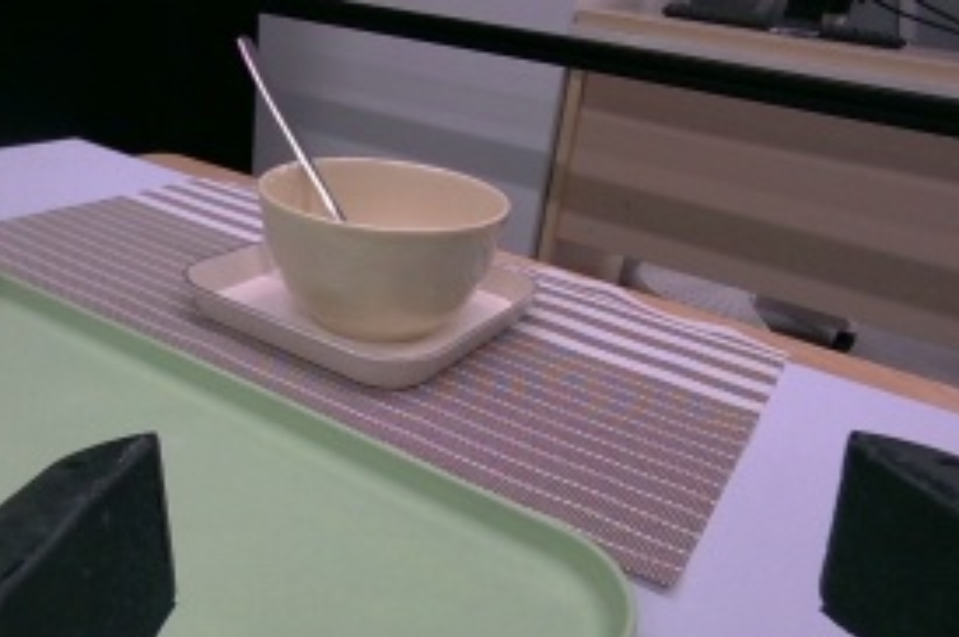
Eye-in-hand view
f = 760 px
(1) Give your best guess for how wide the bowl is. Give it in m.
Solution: Roughly 0.103 m.
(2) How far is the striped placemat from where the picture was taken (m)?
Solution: I'd say 0.341 m.
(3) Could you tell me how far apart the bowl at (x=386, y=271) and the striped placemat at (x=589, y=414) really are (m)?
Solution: That's roughly 0.110 m.
